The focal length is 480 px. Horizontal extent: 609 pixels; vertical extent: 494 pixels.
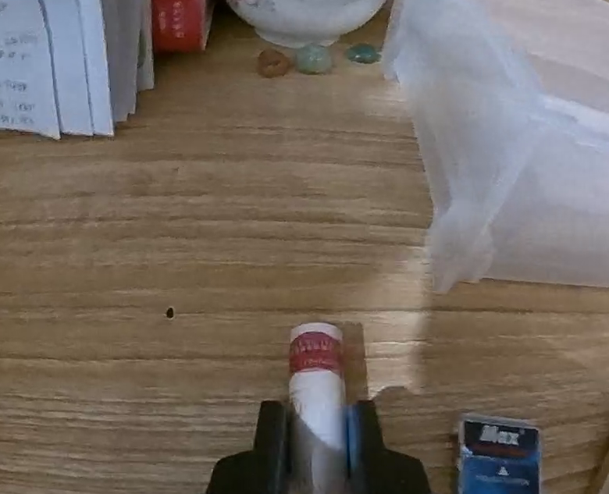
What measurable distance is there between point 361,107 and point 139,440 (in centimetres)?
17.9

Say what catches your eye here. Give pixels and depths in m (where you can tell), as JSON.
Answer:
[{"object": "cluttered wooden desk", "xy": [24, 385], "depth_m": 0.125}, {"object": "slim tube", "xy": [317, 417], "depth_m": 0.115}, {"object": "blue Max box", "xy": [500, 467], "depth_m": 0.117}, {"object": "clear plastic bin", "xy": [594, 167]}]

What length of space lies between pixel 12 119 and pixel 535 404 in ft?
0.792

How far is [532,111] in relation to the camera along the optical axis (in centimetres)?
10.5

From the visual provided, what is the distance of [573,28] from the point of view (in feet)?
0.752

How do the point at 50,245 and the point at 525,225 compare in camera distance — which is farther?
the point at 50,245

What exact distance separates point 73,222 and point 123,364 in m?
0.064

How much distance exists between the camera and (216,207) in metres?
0.176

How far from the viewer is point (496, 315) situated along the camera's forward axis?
160 mm

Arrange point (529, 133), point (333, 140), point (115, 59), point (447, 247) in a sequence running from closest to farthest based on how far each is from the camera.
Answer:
point (529, 133)
point (447, 247)
point (115, 59)
point (333, 140)

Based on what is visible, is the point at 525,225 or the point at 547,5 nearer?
the point at 525,225

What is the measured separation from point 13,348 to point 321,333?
9.9 centimetres

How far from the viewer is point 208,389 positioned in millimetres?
133

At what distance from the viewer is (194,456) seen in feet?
0.392

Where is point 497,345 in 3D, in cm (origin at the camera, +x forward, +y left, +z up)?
(15.2, -6.6, -3.3)

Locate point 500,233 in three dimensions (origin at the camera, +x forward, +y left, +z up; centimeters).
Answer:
(13.9, -6.0, 0.5)

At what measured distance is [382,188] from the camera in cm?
19.3

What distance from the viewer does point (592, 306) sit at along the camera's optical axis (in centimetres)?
16.9
